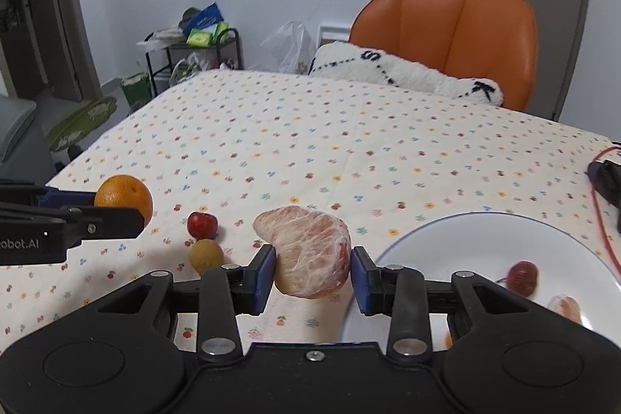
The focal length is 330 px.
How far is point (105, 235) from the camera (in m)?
0.150
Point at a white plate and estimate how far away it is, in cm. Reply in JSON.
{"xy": [450, 244], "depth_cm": 20.3}
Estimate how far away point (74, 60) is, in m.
2.078
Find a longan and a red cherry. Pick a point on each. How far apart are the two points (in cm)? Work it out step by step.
Longan: at (206, 255), depth ~ 21.3 cm
Red cherry: at (201, 223), depth ~ 23.5 cm
Offset across the image ~ 2.2 cm
Depth offset = 23.5 - 21.3 = 2.2 cm
Total distance = sqrt(offset across the image**2 + depth offset**2) = sqrt(2.2**2 + 2.2**2) = 3.1 cm
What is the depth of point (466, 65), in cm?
66.4
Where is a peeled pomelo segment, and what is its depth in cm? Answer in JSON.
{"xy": [308, 251], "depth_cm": 13.1}
